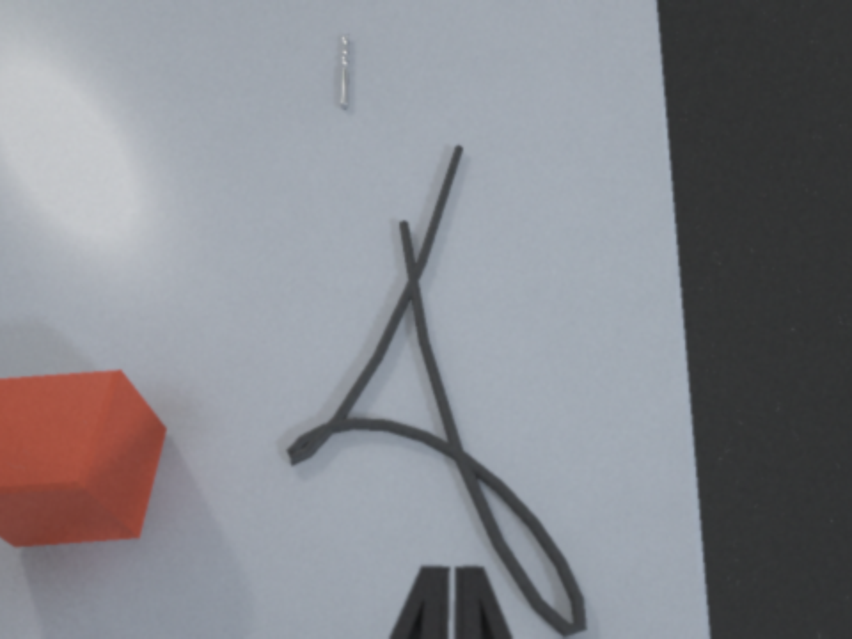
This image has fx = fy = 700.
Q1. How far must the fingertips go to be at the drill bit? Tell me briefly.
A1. Looks like 25.3 cm.

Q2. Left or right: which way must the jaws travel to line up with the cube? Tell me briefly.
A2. My answer: left.

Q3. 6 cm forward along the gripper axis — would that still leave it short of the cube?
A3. no

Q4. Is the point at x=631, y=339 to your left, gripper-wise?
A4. no

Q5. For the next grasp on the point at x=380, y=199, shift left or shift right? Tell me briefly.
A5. left

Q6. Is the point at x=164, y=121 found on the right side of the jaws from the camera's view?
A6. no

